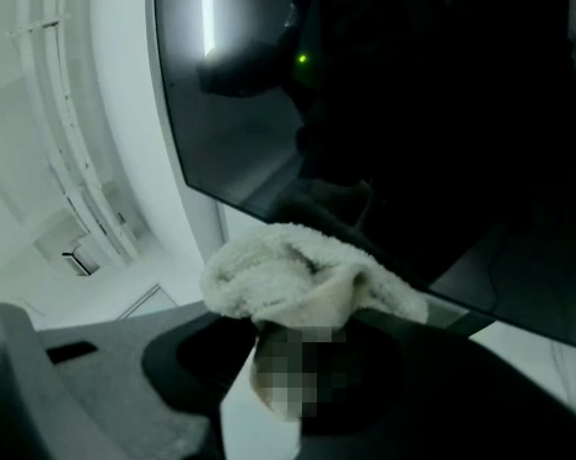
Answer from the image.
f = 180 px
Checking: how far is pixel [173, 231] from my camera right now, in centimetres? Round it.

I'd say 105 centimetres.

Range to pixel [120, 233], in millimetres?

Its depth is about 1302 millimetres.

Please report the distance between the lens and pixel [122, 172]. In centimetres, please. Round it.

Estimated at 125 centimetres.

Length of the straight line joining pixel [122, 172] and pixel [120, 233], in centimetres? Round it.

55 centimetres or so.

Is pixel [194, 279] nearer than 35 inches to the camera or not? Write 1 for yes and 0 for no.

0

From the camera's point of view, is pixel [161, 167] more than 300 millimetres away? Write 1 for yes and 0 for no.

1

